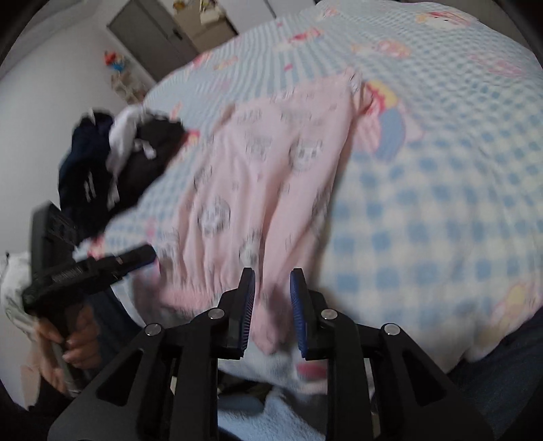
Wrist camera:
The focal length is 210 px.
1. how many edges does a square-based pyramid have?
8 edges
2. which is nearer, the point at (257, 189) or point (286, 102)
The point at (257, 189).
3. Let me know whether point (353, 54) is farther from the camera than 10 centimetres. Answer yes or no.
Yes.
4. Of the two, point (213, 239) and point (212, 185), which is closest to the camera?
Point (213, 239).
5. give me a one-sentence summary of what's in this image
A pink piece of clothing lies on a patterned sheet on a bed, with black gripper fingers in the foreground and dark fabric off to the sides.
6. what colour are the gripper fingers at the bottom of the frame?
black
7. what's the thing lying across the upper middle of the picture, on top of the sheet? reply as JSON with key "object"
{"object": "piece of clothing"}
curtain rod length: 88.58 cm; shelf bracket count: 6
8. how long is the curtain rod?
88.58 cm
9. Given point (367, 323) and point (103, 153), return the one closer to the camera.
Point (367, 323).
